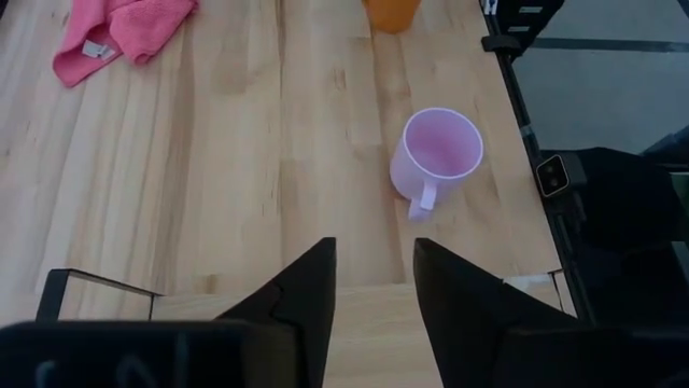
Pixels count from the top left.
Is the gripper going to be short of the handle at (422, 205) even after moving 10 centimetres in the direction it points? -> Yes
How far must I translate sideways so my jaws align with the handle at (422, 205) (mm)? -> Right 65 millimetres
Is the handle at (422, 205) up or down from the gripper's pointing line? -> Down
